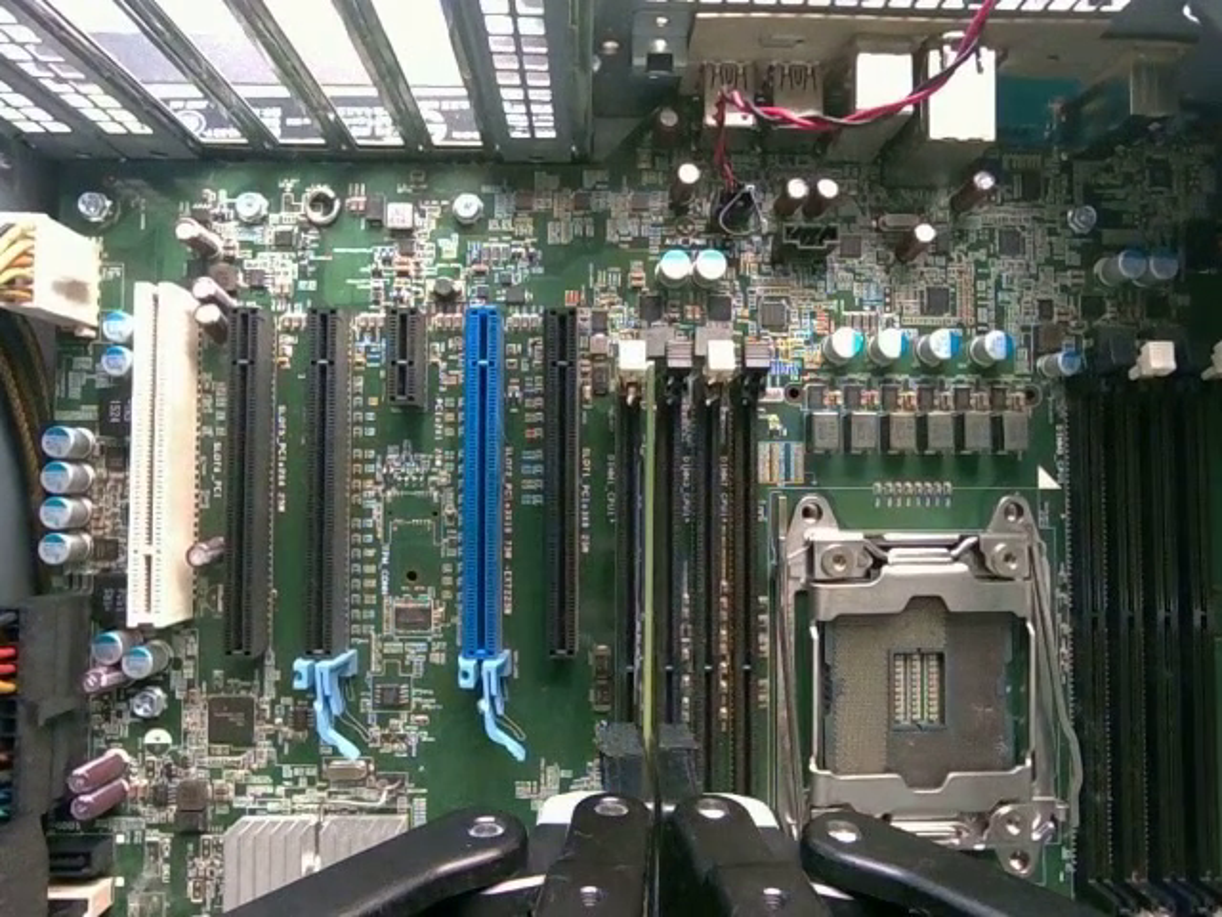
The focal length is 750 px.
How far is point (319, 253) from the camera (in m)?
0.207
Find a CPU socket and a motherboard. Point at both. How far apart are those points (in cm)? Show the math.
CPU socket: pixel (917, 669), depth ≈ 20.5 cm
Motherboard: pixel (403, 574), depth ≈ 20.4 cm
Gap in the image plane ≈ 14.2 cm
Depth gap = 20.5 - 20.4 = 0.1 cm
Straight-line distance = sqrt(gap in the image plane^2 + depth gap^2) = sqrt(14.2^2 + 0.1^2) = 14.2 cm
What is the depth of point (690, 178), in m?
0.198
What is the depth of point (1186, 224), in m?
0.215
